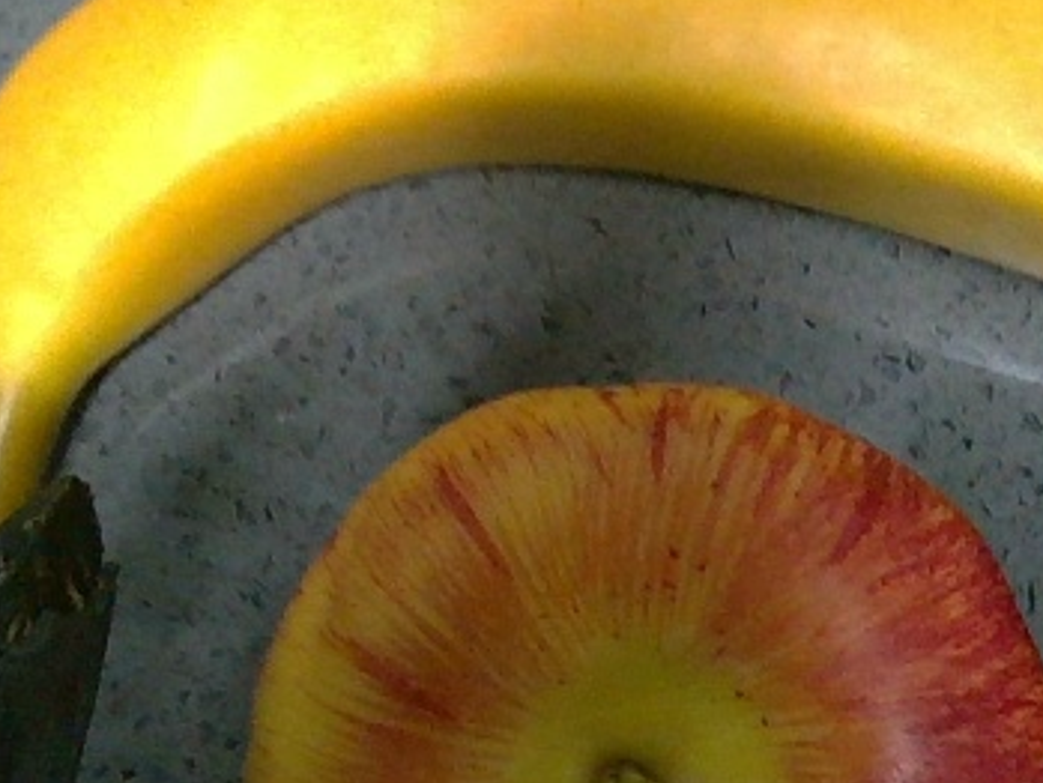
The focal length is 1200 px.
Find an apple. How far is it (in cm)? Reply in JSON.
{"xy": [650, 661], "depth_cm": 8.2}
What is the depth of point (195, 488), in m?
0.162
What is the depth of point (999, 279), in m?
0.159
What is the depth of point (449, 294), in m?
0.168
